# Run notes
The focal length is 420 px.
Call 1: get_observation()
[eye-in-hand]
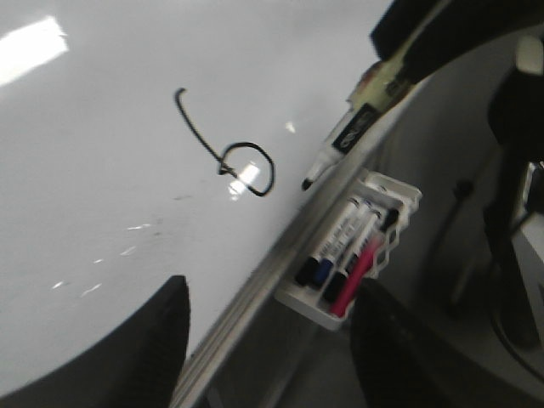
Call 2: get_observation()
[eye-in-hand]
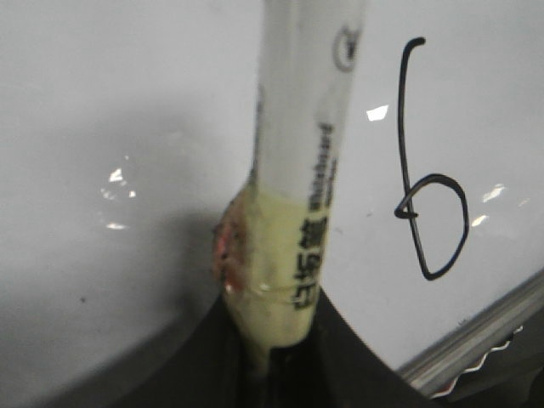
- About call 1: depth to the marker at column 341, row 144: 22.5 cm
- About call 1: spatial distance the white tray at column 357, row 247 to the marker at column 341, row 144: 29.4 cm
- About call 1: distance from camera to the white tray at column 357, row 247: 49.6 cm
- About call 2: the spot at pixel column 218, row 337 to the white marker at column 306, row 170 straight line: 3.6 cm
